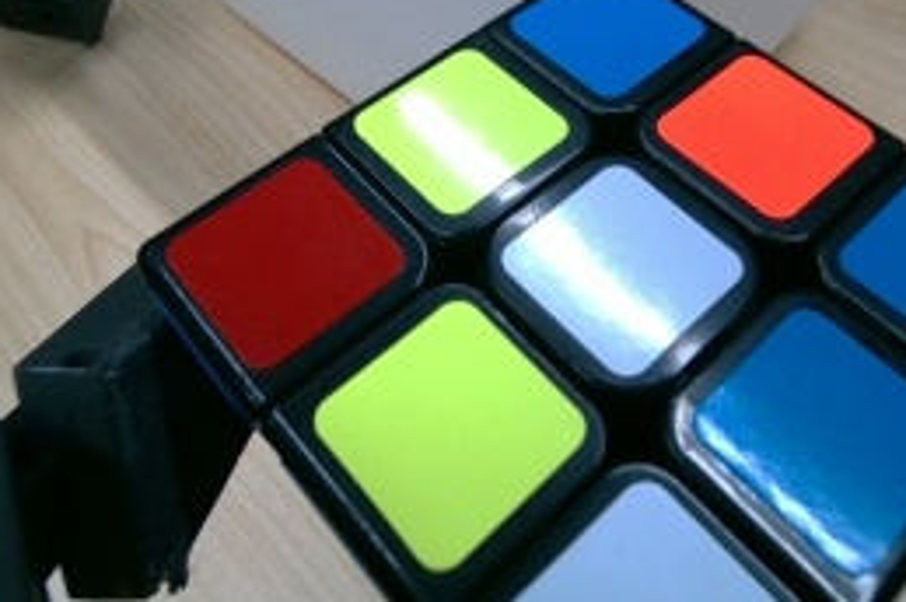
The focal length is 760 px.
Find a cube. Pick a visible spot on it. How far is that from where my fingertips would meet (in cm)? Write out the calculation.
Where the fingertips would meet: at (572, 271), depth ≈ 11.2 cm
Cube: at (613, 316), depth ≈ 6.6 cm
Ahead = object depth - fingertip depth = 6.6 - 11.2 = -4.6 cm
Right of the fingertips ≈ 0.0 cm
Down from the fingertips ≈ 0.1 cm
Straight-line distance = sqrt(ahead^2 + right^2 + down^2) = sqrt((-4.6)^2 + 0.0^2 + 0.1^2) = 4.6 cm
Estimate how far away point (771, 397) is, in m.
0.062
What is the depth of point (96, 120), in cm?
30.8
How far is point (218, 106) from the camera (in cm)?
30.8
